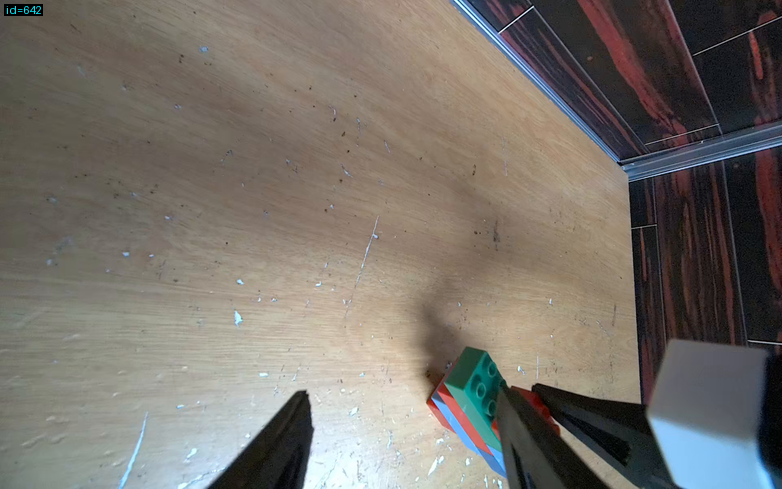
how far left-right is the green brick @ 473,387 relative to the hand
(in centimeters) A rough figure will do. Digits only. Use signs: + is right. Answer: 5
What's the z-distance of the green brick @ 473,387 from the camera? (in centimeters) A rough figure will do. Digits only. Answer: 18
